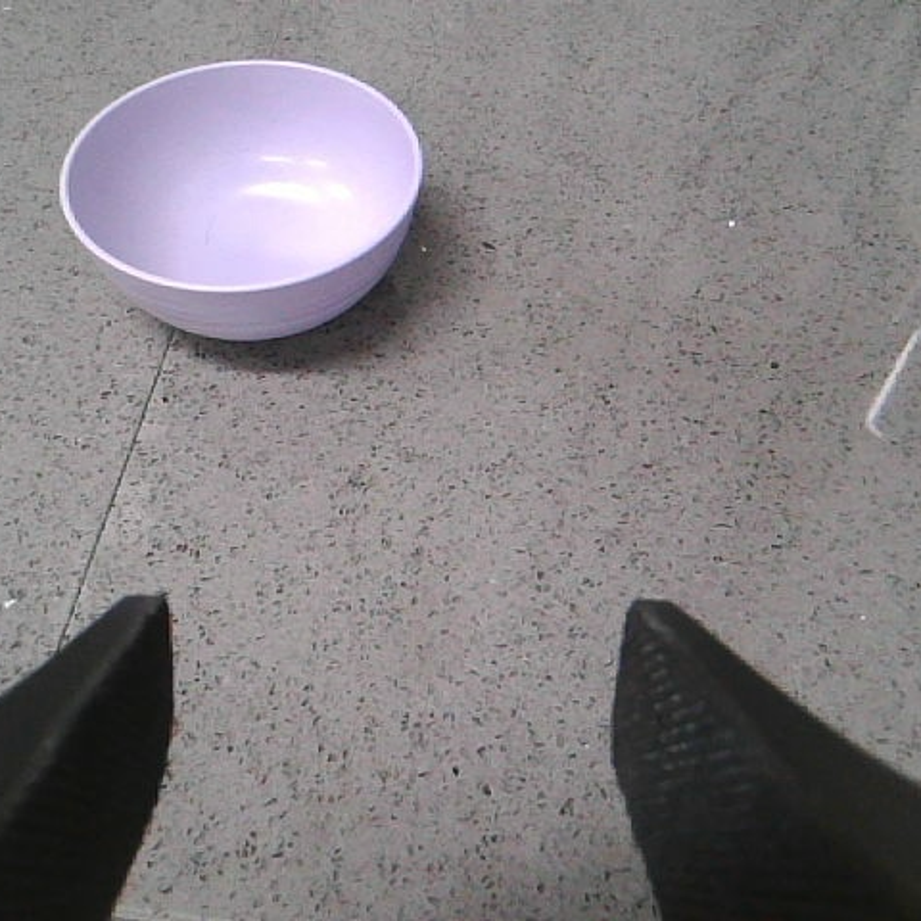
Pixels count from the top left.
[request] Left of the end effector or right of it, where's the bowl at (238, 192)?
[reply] left
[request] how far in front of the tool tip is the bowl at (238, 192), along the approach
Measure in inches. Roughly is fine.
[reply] about 12in
